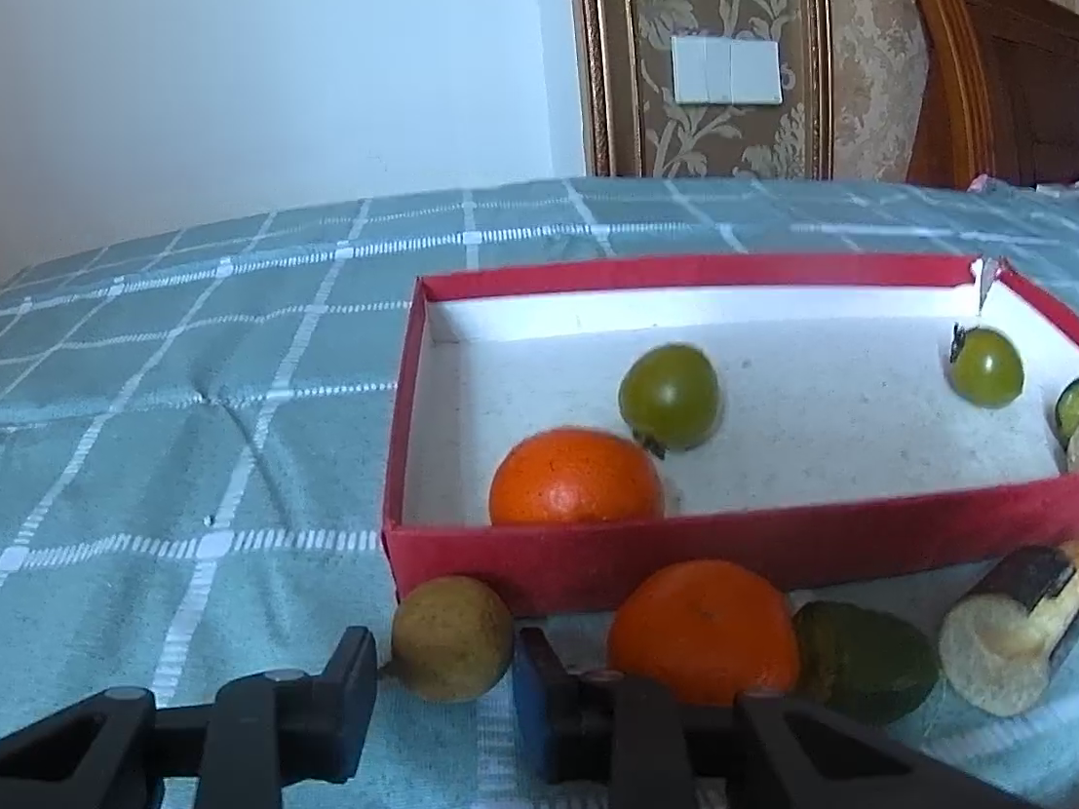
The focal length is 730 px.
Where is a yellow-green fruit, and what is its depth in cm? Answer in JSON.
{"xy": [453, 622], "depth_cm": 15.5}
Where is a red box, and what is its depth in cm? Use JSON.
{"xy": [843, 463], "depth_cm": 23.1}
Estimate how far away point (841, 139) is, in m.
0.940
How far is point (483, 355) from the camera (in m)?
0.325
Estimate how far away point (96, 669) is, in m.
0.188
